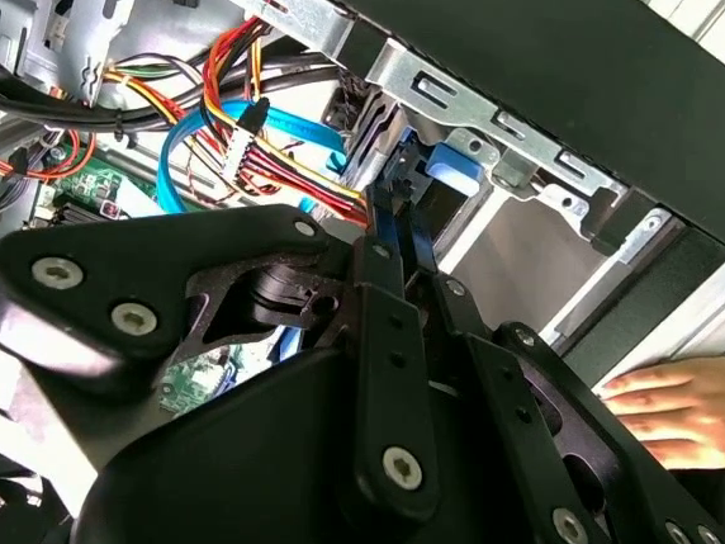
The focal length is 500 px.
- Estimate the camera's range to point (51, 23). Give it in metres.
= 0.218
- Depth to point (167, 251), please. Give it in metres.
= 0.084
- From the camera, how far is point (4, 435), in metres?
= 0.075
